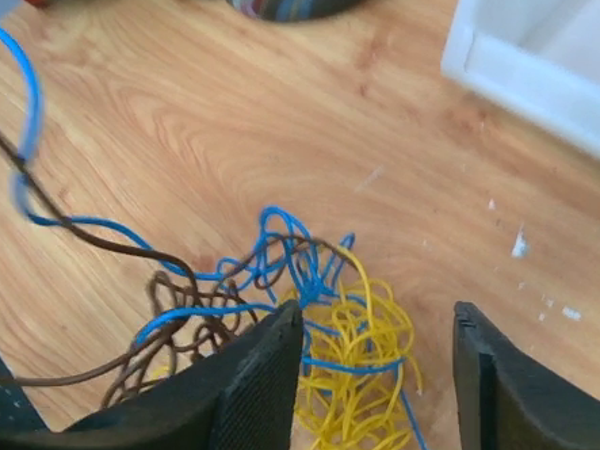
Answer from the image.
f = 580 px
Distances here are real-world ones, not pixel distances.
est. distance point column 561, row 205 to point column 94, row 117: 32.4 centimetres.
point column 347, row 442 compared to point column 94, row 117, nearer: Point column 347, row 442.
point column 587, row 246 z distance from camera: 26.2 centimetres.
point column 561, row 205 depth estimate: 27.6 centimetres.
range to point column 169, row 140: 40.1 centimetres.
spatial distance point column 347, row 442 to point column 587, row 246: 14.5 centimetres.
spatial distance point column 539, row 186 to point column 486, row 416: 21.9 centimetres.
